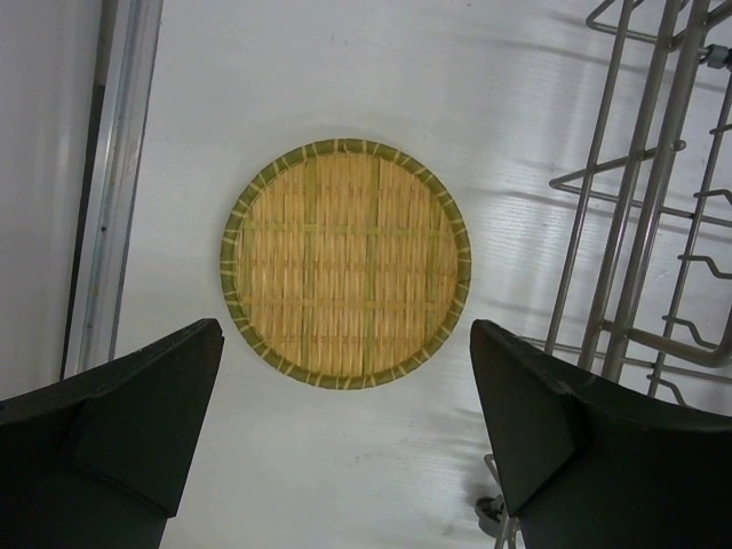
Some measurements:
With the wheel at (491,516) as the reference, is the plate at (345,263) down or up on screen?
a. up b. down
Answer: a
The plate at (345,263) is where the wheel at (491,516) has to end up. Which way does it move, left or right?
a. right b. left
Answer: b
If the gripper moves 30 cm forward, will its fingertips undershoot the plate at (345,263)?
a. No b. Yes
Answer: a
